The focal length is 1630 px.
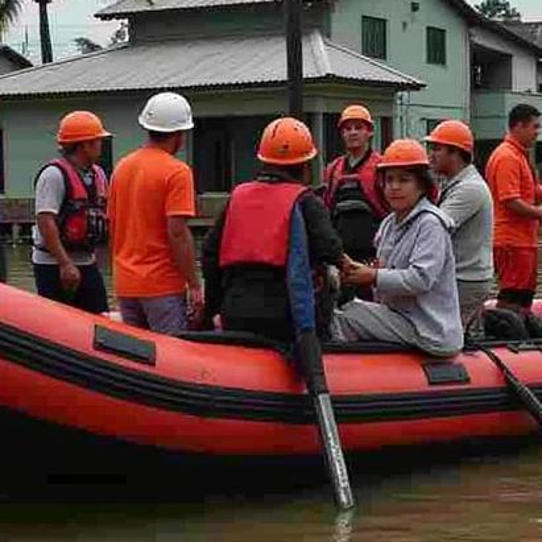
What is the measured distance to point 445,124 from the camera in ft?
27.8

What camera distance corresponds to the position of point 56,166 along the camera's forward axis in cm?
797

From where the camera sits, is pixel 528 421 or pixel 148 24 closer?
pixel 528 421

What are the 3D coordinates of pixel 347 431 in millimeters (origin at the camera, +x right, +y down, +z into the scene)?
(357, 751, 7584)

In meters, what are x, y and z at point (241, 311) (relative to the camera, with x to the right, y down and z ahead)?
(-0.13, 0.19, 7.52)

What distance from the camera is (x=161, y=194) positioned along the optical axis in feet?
24.6

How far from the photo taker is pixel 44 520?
711cm

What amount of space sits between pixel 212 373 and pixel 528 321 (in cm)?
299

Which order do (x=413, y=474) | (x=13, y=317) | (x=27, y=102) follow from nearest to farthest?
(x=13, y=317) < (x=413, y=474) < (x=27, y=102)

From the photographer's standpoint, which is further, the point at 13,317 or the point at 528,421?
the point at 528,421

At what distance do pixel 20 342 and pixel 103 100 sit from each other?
30.2 meters

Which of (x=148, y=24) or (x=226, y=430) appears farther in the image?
(x=148, y=24)

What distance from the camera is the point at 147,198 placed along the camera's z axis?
751 cm

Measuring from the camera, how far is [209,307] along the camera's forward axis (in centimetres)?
776

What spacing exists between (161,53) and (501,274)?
28.7 metres

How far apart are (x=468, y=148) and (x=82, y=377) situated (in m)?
2.52

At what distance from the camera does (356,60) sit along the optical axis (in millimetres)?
34747

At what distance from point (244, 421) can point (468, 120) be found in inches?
1353

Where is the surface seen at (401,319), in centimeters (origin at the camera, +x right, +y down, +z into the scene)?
(65, 24, 813)

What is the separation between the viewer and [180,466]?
7113 mm

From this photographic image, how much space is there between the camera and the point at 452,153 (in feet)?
27.1

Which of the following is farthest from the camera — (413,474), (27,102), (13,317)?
(27,102)

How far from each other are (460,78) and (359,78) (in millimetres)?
8440
